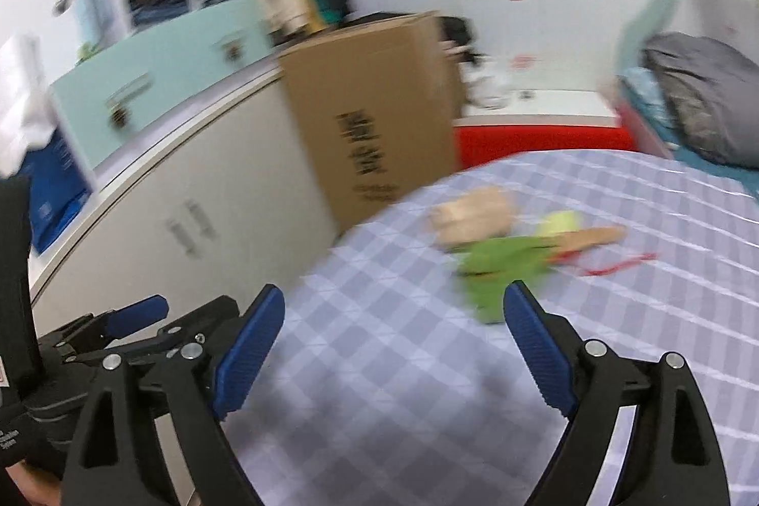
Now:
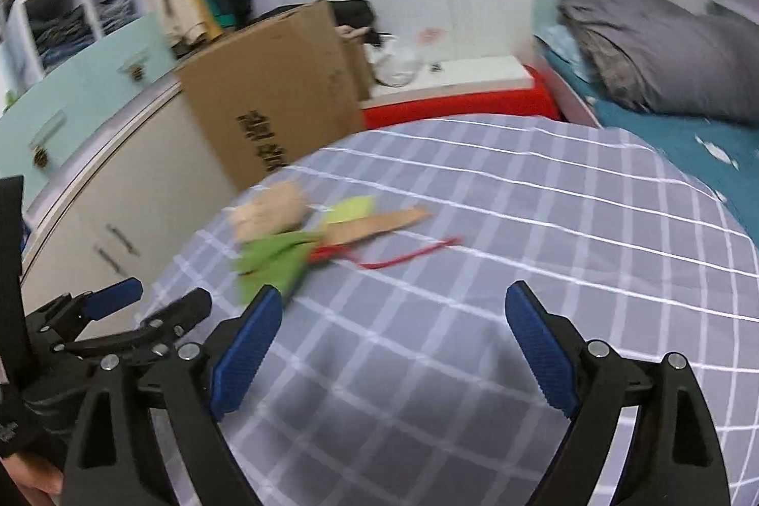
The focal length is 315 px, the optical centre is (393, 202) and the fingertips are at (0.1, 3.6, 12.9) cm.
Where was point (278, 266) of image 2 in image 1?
[516, 268]
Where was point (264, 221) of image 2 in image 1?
[487, 223]
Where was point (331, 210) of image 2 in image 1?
[543, 222]
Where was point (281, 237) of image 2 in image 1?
[510, 241]
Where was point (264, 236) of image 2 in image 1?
[484, 238]
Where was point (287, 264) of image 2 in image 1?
[526, 267]
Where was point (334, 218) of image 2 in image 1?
[553, 228]
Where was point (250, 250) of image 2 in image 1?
[477, 252]
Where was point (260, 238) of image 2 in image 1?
[481, 240]
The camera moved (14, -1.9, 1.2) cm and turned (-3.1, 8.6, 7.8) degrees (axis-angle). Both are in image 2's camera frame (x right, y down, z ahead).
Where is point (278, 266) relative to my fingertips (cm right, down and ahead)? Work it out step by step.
Match in image 1: (516, 268)
Lens distortion: too large to triangulate
Depth by eye ≈ 19.9 cm
Right of the camera ≈ -7.8 cm
Down from the camera ≈ 4.3 cm
Offset = (right, down, depth) - fingertips = (-7.8, 4.3, 19.9) - (0.1, 3.6, 12.9) = (-7.9, 0.7, 7.0) cm
Is that point where the fingertips would close? no
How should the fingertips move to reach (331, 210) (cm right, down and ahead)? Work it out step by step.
Match in image 1: (543, 222)
Lens distortion: too large to triangulate
Depth by eye ≈ 24.8 cm
Right of the camera = (x - centre x) · depth / focal length = (331 - 393) · 24.8 / 315 = -4.9 cm
Down from the camera = (y - centre y) · depth / focal length = (210 - 202) · 24.8 / 315 = 0.6 cm
Offset = (right, down, depth) - fingertips = (-4.9, 0.6, 24.8) - (0.1, 3.6, 12.9) = (-5.0, -3.0, 11.9) cm
Is that point where the fingertips would close? no
